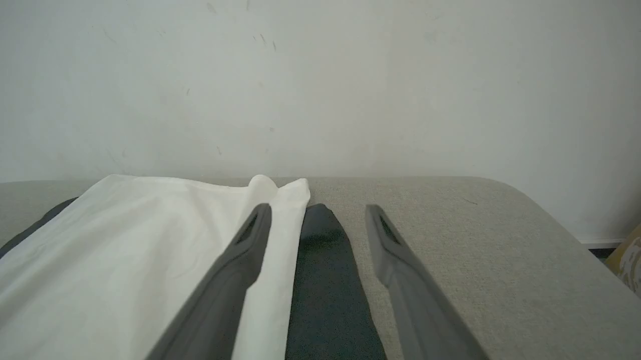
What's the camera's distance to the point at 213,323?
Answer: Looks like 60 millimetres.
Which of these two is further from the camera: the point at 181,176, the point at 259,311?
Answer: The point at 181,176 is more distant.
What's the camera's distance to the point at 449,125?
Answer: 478 millimetres.
